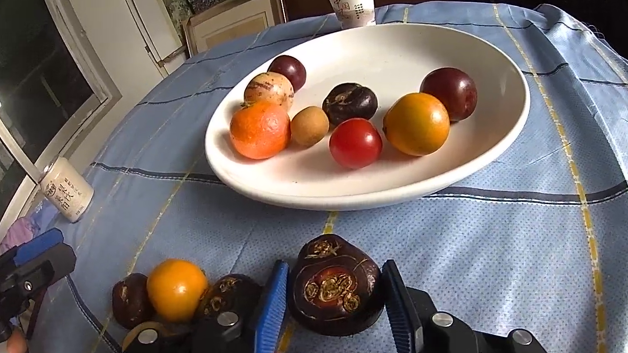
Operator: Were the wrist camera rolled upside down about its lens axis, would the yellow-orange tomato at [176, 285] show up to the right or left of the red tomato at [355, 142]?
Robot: right
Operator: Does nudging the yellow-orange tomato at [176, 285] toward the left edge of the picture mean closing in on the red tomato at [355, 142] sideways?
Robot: no
